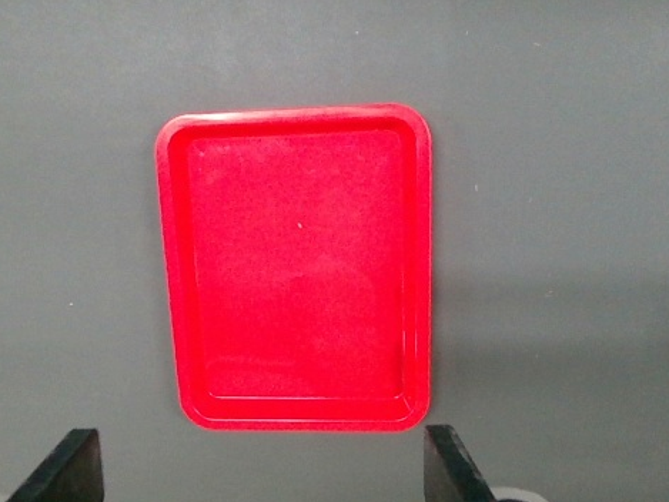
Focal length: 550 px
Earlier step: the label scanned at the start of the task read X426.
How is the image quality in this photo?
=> Slightly soft and grainy
depth of the red tray @ column 294, row 263
=> 22.7 inches
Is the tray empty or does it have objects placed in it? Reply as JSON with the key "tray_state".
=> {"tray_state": "empty"}
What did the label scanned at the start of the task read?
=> It read X426
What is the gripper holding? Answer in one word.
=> Nothing
